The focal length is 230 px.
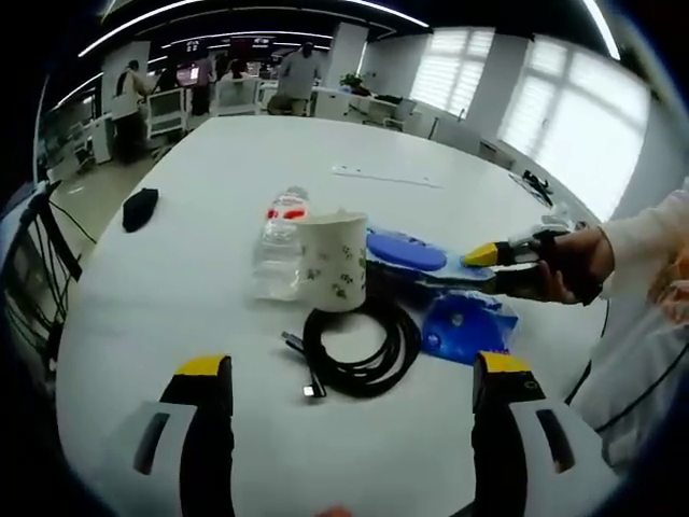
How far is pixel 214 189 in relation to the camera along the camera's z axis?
340mm

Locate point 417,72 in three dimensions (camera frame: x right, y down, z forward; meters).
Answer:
(1.311, -3.731, 3.342)

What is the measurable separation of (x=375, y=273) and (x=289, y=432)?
197 mm

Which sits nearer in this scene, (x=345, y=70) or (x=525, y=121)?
(x=525, y=121)

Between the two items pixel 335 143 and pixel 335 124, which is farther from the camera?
pixel 335 124

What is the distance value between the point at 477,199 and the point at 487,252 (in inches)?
17.16

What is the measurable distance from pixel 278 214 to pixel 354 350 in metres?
0.16

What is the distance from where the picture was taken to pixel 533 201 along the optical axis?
2.945 ft

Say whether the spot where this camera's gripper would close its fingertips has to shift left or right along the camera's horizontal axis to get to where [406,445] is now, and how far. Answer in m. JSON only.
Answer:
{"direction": "right", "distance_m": 0.050}

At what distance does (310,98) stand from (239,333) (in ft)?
10.20

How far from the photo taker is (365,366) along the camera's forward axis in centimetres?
19.1

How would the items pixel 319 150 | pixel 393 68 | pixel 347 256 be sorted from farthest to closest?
pixel 393 68 > pixel 319 150 > pixel 347 256

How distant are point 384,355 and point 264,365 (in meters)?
0.11

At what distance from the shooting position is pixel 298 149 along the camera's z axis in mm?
533

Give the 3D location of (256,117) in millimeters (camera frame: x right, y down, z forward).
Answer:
(-389, -567, 742)

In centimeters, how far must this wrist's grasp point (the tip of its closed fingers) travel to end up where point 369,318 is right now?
11.2

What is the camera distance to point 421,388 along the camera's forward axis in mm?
188

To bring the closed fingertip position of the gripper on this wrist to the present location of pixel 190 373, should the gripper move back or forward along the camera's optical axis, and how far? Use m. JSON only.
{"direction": "back", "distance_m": 0.054}

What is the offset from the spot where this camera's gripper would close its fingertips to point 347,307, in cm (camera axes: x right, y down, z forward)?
(-0.2, -0.5, 7.9)

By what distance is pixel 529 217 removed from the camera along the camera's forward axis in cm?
66.9

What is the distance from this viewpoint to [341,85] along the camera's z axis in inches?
110.88

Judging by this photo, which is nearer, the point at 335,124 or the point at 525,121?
the point at 335,124

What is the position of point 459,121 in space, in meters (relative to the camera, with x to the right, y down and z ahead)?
(1.600, -2.039, 2.695)

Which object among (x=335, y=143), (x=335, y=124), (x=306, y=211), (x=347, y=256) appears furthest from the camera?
(x=335, y=124)

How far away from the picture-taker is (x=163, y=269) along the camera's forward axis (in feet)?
0.68

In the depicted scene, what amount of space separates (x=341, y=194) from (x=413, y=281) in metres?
0.23

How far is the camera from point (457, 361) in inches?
8.45
